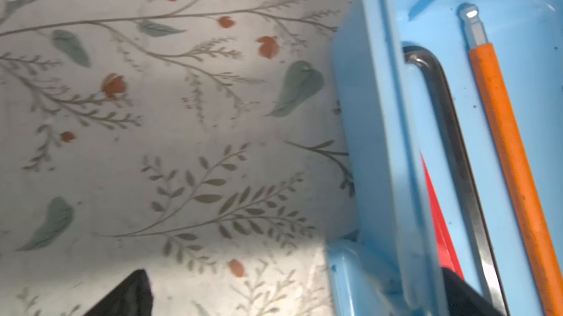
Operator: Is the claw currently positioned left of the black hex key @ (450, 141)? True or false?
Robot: true
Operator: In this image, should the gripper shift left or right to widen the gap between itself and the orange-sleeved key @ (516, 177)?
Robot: left
